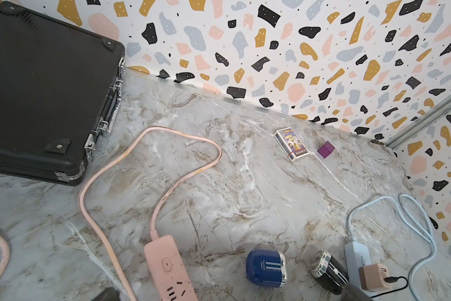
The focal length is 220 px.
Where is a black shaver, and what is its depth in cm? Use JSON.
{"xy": [327, 274], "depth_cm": 40.7}
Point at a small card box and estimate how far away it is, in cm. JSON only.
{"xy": [292, 144], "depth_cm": 57.9}
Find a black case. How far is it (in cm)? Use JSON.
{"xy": [12, 96], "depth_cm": 31.0}
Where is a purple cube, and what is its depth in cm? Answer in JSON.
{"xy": [326, 149], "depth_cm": 62.0}
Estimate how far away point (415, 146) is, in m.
0.79
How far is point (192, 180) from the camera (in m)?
0.43
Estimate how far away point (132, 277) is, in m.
0.31
